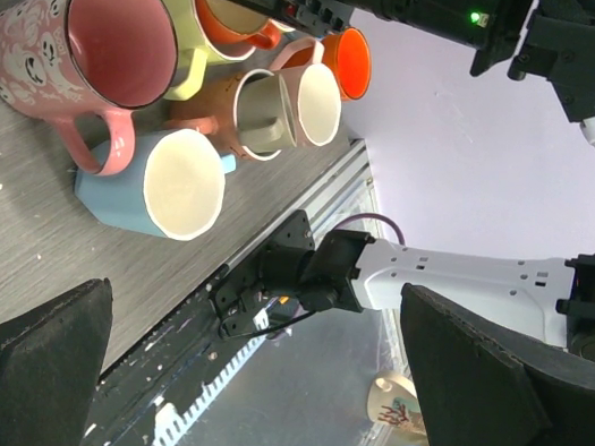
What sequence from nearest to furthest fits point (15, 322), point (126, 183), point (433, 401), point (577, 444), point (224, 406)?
point (577, 444) < point (15, 322) < point (433, 401) < point (126, 183) < point (224, 406)

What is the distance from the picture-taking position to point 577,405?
2.66 inches

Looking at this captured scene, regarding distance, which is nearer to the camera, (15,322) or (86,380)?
(15,322)

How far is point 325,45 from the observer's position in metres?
0.589

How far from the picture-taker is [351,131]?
81.4cm

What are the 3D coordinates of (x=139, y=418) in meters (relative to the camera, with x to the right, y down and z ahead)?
(-0.158, 0.195, 0.475)

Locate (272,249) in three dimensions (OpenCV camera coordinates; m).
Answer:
(-0.032, 0.033, 0.611)

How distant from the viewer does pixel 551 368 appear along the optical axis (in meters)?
0.081

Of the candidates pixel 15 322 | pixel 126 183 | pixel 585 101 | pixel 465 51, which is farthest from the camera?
pixel 465 51

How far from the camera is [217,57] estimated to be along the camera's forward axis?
1.260 ft

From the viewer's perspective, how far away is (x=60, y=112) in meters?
0.333

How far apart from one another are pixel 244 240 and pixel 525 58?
0.399 m

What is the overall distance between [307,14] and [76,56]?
20.3 cm

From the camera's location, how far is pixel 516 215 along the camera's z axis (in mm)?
766

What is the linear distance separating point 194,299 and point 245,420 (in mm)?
196

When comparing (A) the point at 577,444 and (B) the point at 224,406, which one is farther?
(B) the point at 224,406

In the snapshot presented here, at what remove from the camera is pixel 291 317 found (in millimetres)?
664

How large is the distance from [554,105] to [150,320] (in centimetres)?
56.9

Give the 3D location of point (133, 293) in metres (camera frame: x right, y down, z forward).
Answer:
(-0.160, 0.069, 0.463)

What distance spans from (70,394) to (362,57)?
0.586m

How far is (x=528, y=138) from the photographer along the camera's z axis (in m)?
0.694

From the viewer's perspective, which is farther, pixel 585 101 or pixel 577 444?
pixel 585 101

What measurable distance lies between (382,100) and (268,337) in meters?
0.400
